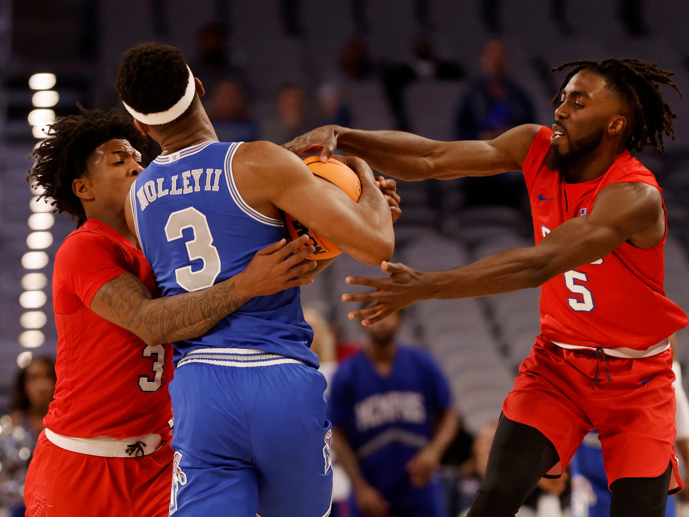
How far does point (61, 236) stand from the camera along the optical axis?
68.0 ft

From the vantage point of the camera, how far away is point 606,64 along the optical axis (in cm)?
756

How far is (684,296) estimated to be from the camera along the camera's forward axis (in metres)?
19.2

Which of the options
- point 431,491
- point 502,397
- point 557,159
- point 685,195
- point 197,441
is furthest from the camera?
point 685,195

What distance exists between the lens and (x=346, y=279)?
5.82 meters

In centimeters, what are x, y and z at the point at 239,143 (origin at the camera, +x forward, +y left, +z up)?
(666, 39, 43)

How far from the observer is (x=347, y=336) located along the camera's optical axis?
18.7 metres

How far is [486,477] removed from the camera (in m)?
7.27

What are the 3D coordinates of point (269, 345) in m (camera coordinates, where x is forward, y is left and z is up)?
(6.42, 0.27, -0.31)

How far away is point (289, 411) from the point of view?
6276 millimetres

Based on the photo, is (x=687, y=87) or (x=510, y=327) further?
(x=687, y=87)

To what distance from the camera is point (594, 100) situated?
24.4 ft

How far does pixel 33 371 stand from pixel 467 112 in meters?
8.67

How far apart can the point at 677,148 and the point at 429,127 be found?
3370mm

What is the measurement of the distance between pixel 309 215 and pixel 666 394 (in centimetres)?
203

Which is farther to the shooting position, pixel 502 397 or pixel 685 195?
pixel 685 195

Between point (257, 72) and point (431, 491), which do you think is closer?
point (431, 491)

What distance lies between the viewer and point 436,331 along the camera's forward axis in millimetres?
18901

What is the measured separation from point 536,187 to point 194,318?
6.78 feet

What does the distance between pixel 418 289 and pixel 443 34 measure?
73.5ft

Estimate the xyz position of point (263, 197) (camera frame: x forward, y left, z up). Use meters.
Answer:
(6.34, 0.29, 0.21)

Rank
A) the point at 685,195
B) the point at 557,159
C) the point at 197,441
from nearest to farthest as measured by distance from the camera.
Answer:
the point at 197,441 → the point at 557,159 → the point at 685,195

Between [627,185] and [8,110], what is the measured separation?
1828 centimetres
